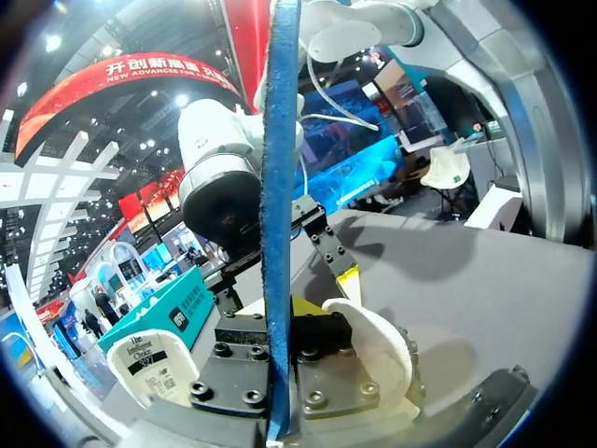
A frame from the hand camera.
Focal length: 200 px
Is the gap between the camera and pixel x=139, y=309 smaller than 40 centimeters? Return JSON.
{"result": false}
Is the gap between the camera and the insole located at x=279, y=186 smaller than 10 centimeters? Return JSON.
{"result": true}
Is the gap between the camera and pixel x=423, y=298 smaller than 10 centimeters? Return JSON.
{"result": false}
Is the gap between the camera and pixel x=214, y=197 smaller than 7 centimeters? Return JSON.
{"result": false}
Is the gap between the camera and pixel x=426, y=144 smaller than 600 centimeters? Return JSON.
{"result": true}
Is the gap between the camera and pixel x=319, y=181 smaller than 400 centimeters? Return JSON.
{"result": true}
